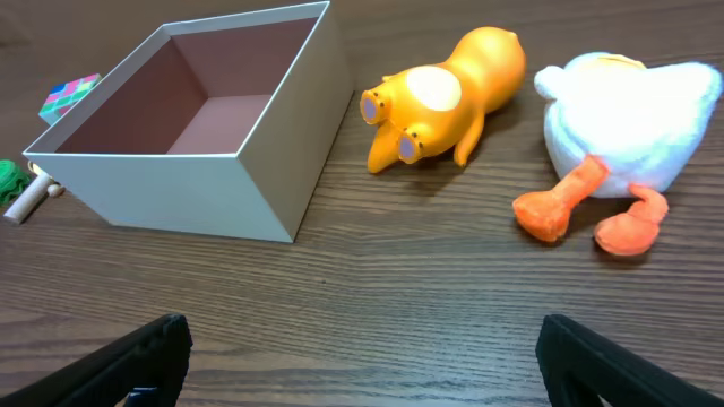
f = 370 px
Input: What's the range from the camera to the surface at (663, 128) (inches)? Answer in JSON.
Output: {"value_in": 7.5}
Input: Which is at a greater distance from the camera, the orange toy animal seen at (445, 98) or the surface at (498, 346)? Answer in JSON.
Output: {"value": "orange toy animal seen at (445, 98)"}
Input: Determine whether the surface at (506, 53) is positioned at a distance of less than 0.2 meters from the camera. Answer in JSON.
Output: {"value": false}
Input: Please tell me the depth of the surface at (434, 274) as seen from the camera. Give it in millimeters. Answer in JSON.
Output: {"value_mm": 234}
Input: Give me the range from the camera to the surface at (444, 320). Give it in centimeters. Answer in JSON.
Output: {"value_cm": 21.4}
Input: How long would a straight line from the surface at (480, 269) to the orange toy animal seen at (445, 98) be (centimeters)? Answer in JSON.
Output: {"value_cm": 11.4}
